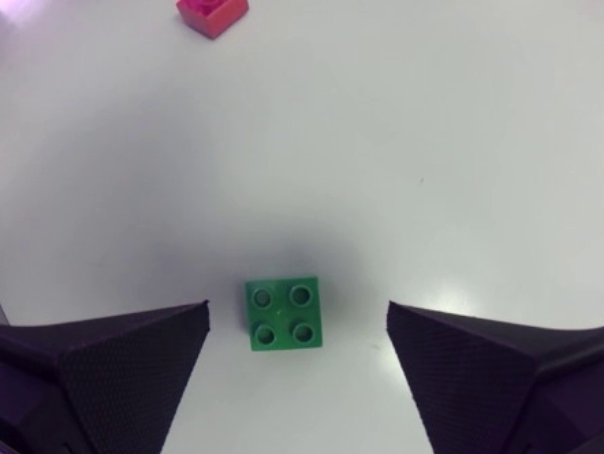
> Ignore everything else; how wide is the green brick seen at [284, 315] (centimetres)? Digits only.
3.2
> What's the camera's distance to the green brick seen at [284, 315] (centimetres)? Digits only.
13.1
